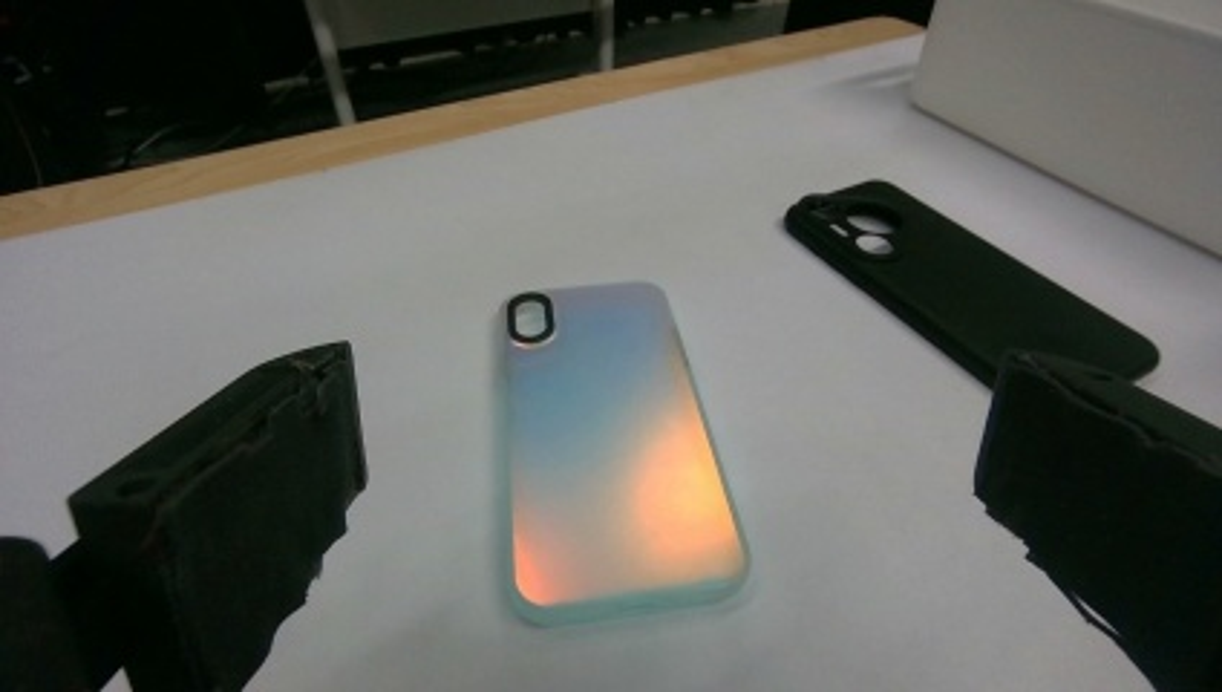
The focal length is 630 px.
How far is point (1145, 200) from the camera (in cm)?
34.1
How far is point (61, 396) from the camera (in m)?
0.243
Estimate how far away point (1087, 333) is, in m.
0.269
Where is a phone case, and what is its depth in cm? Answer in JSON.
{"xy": [626, 537], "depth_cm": 20.5}
